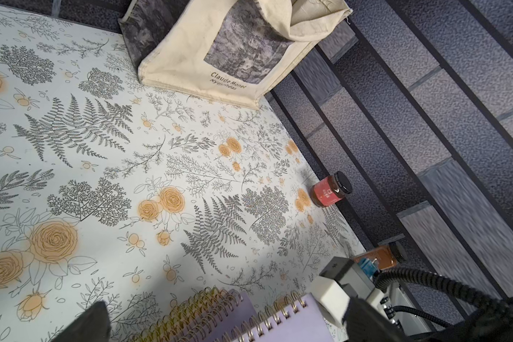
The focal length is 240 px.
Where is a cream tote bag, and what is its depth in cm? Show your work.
Position in the image: (223, 20)
Edges: (122, 32), (331, 32)
Span in the image = 331 - 122 = 209 px
Actual span ≈ 41.2 cm
Distance = focal length * actual span / span in the image = 240 * 41.2 / 209 = 47.3 cm
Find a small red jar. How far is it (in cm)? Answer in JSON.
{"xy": [329, 190], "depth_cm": 58.4}
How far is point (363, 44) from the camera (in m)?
0.64
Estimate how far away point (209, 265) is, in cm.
33.9
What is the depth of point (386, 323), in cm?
7.6
